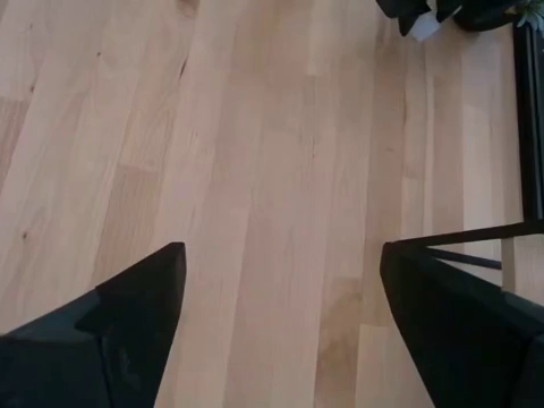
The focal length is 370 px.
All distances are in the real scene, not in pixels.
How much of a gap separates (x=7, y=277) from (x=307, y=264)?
289mm

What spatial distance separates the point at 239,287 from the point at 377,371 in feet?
0.586

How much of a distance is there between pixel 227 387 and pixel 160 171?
0.730 feet

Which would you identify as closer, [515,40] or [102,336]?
[102,336]

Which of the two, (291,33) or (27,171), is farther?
(291,33)

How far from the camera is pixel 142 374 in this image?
7.9 cm

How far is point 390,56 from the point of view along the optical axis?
508mm

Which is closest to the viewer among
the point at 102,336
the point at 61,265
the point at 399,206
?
the point at 102,336

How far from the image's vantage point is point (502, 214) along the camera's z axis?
0.511 m

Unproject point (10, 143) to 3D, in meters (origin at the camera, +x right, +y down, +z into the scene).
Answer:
(-0.249, -0.058, 0.331)

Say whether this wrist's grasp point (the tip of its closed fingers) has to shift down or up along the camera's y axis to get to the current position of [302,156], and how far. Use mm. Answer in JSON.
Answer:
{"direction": "up", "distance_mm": 73}

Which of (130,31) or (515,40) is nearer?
(130,31)

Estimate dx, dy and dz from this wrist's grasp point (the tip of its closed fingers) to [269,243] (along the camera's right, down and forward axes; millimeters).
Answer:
(-6, 24, 285)

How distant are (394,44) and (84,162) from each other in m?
0.429

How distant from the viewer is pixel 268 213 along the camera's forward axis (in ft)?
1.318

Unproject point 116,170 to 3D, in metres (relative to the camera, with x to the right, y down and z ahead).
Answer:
(-0.156, -0.034, 0.357)

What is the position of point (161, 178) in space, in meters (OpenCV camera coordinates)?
(-0.114, -0.026, 0.371)

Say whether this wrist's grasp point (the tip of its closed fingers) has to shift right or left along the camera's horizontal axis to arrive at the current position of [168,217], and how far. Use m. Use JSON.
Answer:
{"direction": "left", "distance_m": 0.108}

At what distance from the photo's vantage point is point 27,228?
1.052 feet

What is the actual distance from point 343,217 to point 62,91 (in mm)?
330

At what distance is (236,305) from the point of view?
0.369m

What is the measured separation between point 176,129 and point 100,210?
4.52 inches

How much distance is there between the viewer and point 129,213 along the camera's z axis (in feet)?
1.159

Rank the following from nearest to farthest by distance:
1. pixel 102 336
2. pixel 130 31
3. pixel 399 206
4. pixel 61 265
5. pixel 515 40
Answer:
pixel 102 336 < pixel 61 265 < pixel 130 31 < pixel 399 206 < pixel 515 40

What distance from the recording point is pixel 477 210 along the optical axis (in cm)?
49.9

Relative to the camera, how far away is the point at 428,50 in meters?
0.533

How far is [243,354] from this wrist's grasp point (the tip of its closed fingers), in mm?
285
